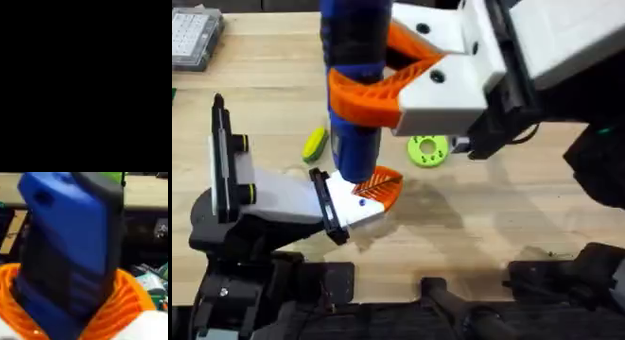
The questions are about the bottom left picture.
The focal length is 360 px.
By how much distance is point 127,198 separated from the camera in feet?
7.870

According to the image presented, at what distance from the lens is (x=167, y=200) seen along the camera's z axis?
2.385 metres

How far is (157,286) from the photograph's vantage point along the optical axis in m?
1.070

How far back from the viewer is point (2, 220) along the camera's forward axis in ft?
3.299

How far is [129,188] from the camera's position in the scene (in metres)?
2.683

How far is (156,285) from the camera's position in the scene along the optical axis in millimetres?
1077

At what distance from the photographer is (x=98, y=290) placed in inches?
6.15

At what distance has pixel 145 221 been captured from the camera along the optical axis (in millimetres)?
2854
